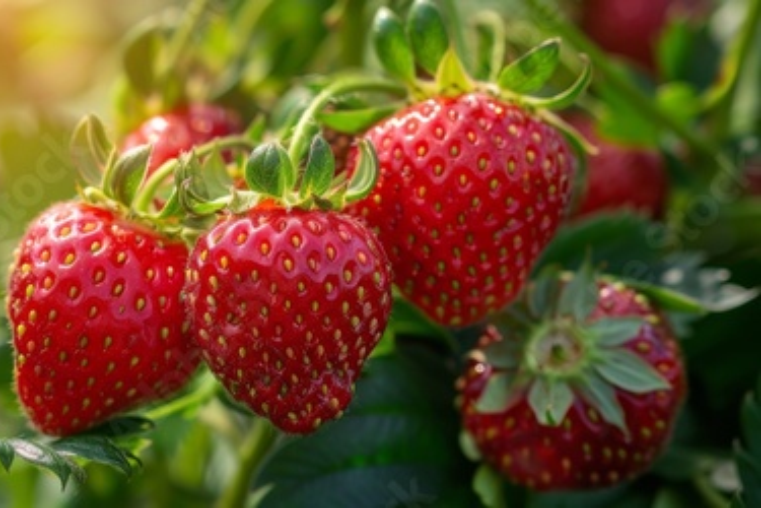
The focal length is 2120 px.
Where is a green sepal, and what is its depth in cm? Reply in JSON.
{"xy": [630, 370], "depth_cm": 35.6}
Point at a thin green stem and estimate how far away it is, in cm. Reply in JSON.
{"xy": [175, 163], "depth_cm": 34.0}
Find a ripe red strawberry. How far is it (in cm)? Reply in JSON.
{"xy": [96, 318], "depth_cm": 33.5}
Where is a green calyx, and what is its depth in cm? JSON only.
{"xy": [567, 354], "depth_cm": 35.8}
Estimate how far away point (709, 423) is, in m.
0.408
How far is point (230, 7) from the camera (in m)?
0.444
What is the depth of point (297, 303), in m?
0.323
